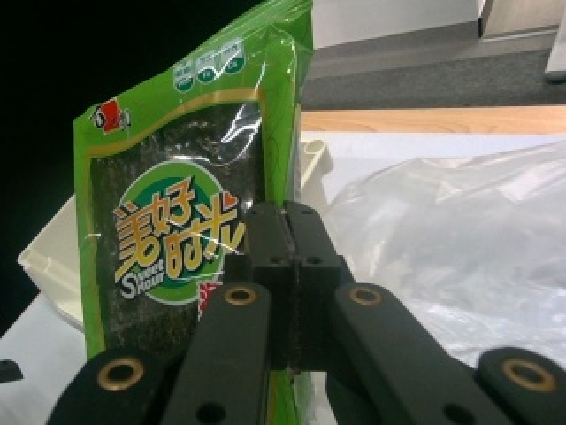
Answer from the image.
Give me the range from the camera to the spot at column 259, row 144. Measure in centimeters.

approx. 12.5 cm

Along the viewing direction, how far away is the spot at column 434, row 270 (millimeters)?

approx. 292 mm

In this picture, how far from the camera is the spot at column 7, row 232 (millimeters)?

approx. 1022 mm

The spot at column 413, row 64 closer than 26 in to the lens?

no

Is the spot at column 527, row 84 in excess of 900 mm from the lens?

yes

